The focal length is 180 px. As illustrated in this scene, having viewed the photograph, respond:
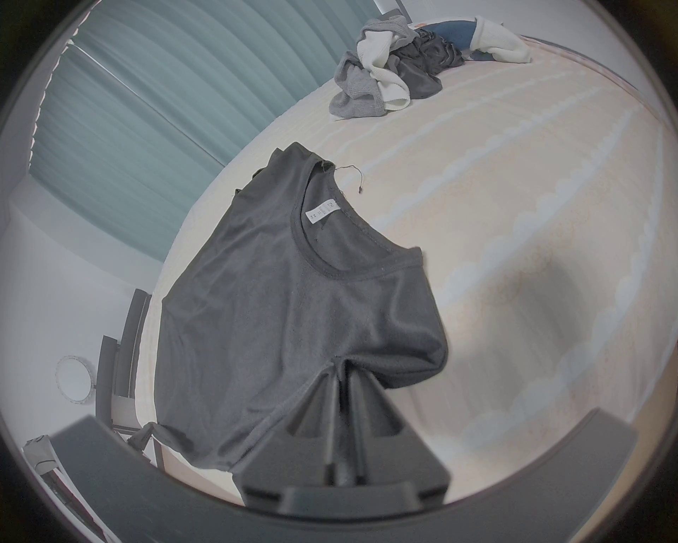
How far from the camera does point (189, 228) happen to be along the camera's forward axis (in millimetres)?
750

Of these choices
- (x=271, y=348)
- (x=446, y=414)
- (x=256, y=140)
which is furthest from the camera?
(x=256, y=140)

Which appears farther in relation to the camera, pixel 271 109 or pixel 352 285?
pixel 271 109

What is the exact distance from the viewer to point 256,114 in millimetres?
1026

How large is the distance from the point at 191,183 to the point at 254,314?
1.849 metres

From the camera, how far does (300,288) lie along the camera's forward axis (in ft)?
0.507

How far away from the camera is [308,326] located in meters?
0.130

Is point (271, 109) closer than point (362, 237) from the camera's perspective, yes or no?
No

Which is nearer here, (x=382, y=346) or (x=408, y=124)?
(x=382, y=346)

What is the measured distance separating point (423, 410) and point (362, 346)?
50mm

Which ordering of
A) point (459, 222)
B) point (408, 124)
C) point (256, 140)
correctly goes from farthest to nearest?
point (256, 140)
point (408, 124)
point (459, 222)

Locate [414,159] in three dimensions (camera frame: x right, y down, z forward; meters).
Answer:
(0.077, -0.110, 0.158)

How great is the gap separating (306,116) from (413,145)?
1.684ft

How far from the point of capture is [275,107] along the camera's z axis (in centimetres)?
102.3

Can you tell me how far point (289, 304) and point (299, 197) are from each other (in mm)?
131

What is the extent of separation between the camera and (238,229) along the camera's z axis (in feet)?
0.915

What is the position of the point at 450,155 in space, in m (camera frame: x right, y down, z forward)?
(0.105, -0.108, 0.137)

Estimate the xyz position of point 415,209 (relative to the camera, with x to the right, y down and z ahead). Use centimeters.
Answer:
(6.2, -4.9, 13.5)

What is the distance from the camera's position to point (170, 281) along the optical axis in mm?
545

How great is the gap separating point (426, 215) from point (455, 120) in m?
0.152

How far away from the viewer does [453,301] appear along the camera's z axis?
0.095 meters

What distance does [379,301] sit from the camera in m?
0.110

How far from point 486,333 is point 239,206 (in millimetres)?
362
